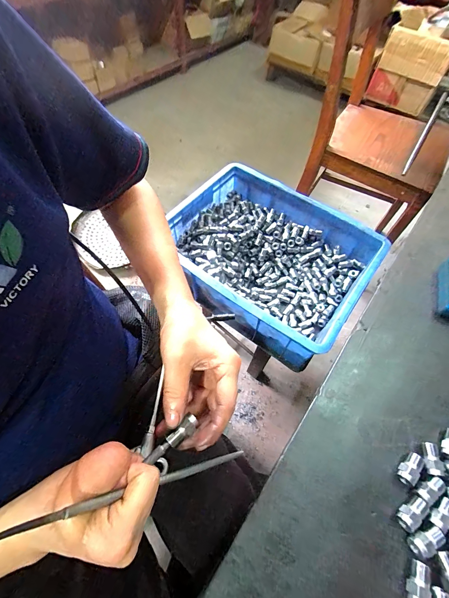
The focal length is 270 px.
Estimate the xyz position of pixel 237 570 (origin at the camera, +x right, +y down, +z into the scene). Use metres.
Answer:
(0.011, 0.232, 0.231)

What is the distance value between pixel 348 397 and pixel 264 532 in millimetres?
160

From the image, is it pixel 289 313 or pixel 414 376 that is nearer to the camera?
pixel 414 376

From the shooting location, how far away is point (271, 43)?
6.548ft

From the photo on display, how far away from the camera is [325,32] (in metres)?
1.815

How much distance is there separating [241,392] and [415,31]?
2.119m

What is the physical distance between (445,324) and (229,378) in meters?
0.324

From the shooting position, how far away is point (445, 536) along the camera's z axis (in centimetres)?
23.8

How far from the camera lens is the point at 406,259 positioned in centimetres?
42.8

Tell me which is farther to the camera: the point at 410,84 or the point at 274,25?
the point at 274,25

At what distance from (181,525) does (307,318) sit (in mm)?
424

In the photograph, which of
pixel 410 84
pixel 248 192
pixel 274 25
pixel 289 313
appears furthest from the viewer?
pixel 274 25

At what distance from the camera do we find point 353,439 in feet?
0.957

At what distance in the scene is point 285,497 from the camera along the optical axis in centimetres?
26.0

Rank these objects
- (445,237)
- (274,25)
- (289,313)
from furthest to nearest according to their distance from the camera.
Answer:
(274,25)
(289,313)
(445,237)

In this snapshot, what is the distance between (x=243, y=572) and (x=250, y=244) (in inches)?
21.45

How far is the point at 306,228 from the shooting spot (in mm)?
619

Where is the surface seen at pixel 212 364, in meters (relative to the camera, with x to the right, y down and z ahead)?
(-0.011, 0.057, 0.239)

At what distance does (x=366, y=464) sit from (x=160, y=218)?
0.350m

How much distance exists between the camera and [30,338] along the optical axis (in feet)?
0.643

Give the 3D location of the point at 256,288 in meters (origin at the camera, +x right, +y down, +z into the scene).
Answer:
(0.073, -0.024, 0.616)

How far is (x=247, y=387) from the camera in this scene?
874 mm

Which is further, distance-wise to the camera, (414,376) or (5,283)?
(414,376)
